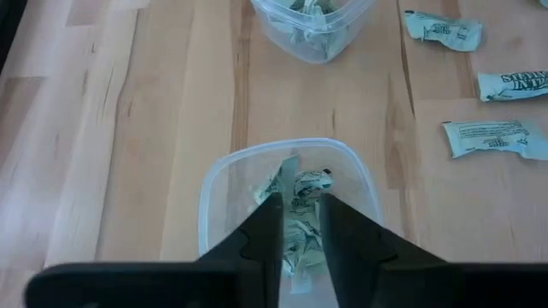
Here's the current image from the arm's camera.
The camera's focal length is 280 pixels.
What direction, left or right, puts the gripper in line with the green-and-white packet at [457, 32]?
Right
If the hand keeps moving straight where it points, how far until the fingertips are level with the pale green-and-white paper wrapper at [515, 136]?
69 mm
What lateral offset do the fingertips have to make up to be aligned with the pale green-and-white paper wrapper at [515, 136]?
138 mm to the right
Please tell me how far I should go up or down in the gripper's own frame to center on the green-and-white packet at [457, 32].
72 mm up
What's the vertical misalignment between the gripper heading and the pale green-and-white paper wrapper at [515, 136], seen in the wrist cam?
9 mm up
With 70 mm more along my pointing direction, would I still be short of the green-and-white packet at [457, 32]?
Yes
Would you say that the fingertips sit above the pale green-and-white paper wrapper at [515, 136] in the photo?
No
